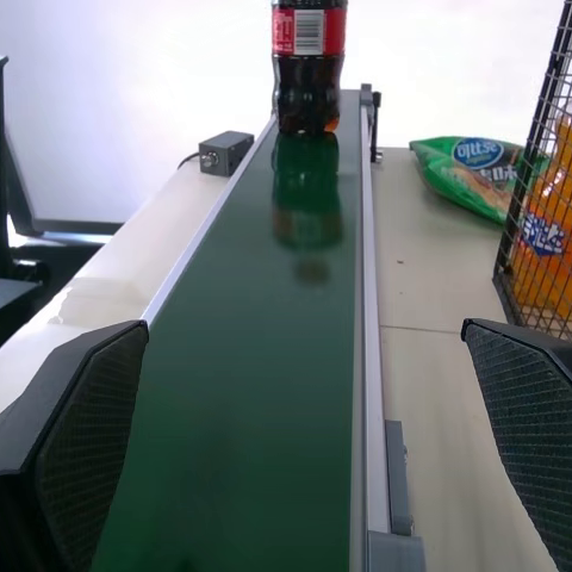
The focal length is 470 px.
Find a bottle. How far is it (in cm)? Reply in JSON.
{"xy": [309, 26], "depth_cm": 35.5}
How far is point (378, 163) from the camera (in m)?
0.556
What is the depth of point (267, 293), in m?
0.206
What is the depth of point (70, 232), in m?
0.993
